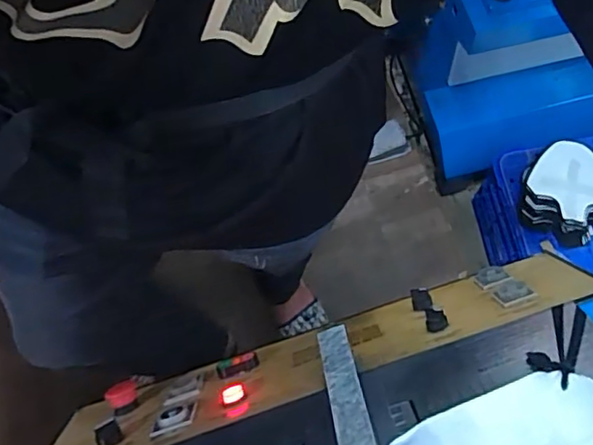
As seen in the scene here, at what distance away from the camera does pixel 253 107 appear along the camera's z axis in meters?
0.381

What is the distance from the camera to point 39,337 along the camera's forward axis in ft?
2.685

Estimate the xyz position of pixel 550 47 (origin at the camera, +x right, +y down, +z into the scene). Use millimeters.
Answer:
(742, -507, 1503)

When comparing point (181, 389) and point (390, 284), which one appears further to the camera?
point (390, 284)

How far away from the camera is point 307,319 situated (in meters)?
1.401

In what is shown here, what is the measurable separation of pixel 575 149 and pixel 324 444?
110.9 cm

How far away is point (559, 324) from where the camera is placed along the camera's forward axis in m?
0.540

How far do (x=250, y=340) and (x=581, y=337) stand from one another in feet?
4.354

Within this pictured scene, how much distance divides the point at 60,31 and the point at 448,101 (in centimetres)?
142.5

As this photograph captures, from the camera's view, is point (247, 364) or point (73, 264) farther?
point (247, 364)

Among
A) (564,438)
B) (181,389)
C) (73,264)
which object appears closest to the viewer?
(564,438)

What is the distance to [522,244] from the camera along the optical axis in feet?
4.479

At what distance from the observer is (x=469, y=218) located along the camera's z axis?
68.04 inches

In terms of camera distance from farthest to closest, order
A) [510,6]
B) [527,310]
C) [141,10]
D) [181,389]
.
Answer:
[510,6]
[181,389]
[527,310]
[141,10]

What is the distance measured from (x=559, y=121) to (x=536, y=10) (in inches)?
21.84

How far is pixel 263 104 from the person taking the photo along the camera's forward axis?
37.9cm

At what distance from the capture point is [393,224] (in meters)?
1.498

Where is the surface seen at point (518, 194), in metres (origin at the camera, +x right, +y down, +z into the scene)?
(0.574, -0.072, 1.398)

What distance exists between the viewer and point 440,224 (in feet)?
4.768

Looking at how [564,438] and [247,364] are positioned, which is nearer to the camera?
[564,438]

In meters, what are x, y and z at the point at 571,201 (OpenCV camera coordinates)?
(0.656, -0.048, 1.272)

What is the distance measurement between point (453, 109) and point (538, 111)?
25.1 cm

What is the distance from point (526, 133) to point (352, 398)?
1.414 meters
